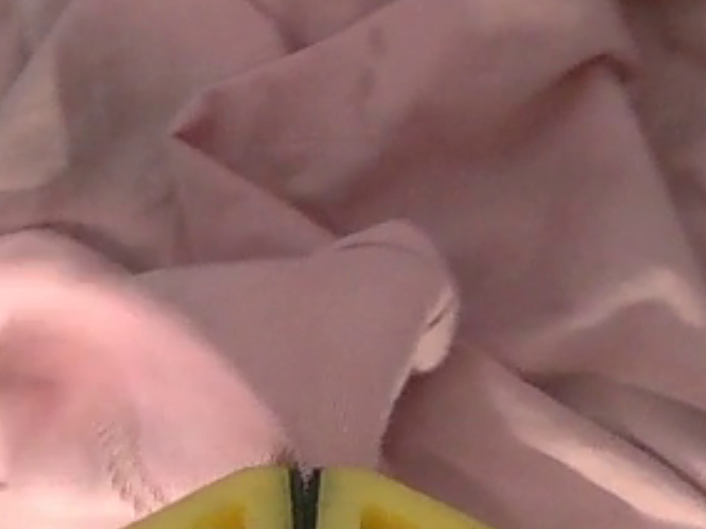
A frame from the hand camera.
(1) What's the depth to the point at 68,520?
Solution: about 15.5 centimeters
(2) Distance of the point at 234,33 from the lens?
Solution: about 30.7 centimeters
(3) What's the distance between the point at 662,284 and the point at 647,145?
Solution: about 3.8 centimeters
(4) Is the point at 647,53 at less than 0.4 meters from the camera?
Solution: yes
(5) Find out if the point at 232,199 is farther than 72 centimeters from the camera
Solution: no
